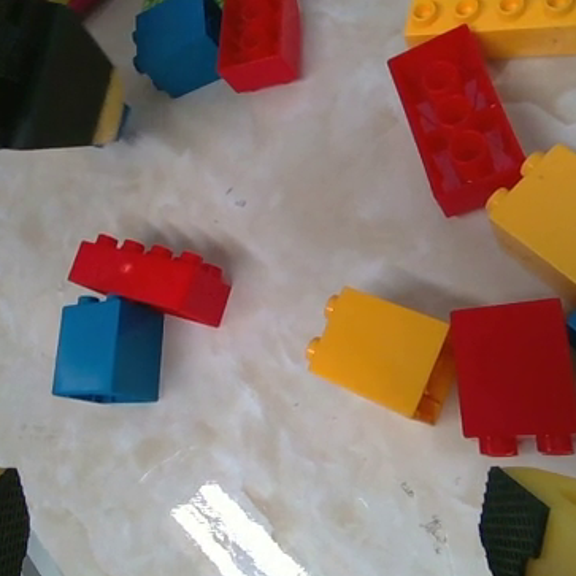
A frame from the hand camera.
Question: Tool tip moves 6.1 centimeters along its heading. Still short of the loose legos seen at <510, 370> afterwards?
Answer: yes

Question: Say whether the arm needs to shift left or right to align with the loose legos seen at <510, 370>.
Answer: right

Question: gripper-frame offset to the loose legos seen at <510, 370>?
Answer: 7.4 centimeters right, 3.3 centimeters down and 7.9 centimeters forward

